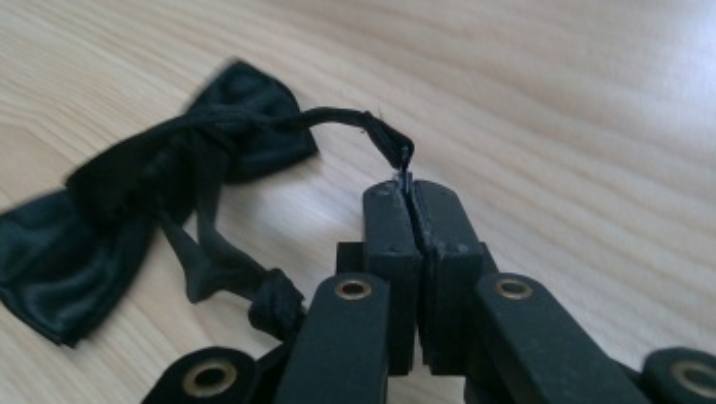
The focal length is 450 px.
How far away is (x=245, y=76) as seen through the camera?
0.537 ft

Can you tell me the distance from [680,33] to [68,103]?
0.224 m

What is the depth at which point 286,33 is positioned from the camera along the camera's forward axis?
0.176 m

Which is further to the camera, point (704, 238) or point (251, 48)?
point (251, 48)

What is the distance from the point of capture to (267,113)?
0.468 feet

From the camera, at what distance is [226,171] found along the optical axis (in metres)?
0.131

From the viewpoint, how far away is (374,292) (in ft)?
0.233

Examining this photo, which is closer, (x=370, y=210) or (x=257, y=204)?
(x=370, y=210)

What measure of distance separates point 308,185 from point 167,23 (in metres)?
0.109

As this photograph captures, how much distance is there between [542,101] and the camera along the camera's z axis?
0.467 ft

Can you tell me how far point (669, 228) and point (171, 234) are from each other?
133mm

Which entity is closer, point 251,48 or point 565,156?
point 565,156

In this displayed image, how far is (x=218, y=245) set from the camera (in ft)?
0.387

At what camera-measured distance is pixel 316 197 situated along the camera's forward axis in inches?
5.37

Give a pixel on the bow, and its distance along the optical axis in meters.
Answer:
(130, 220), 0.124 meters

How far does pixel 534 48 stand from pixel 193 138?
0.385 feet

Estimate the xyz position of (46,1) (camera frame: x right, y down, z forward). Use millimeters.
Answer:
(-147, -95, 211)

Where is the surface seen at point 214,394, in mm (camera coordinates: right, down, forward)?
(-17, 23, 54)
